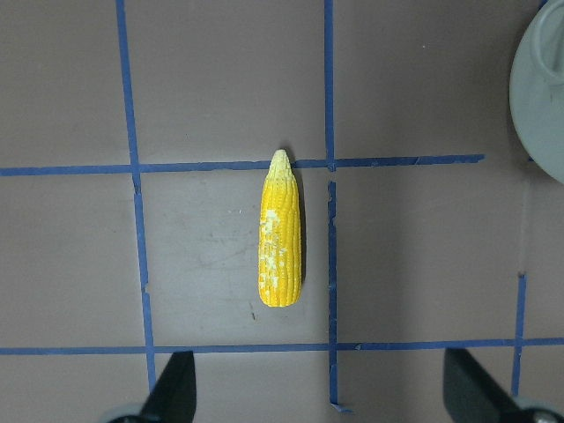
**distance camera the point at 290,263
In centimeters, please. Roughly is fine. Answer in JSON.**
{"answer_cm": 47}

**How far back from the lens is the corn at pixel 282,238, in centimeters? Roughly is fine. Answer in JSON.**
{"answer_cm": 46}

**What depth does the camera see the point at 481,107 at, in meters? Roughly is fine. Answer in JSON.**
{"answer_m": 0.48}

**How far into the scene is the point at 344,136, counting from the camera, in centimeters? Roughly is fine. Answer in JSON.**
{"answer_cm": 49}

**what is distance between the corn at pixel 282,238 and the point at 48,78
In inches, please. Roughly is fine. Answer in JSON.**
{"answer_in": 13}

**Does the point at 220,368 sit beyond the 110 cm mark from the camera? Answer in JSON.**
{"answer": false}

